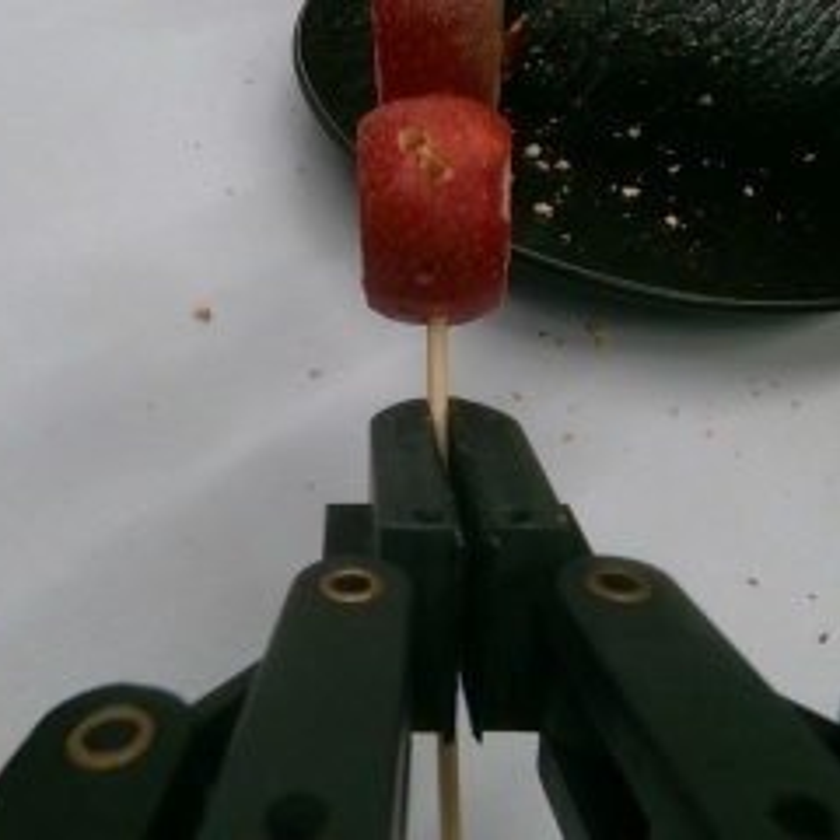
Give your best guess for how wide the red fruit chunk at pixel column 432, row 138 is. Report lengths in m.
about 0.018 m
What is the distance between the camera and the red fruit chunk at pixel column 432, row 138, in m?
about 0.090 m
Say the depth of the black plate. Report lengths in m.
about 0.222 m
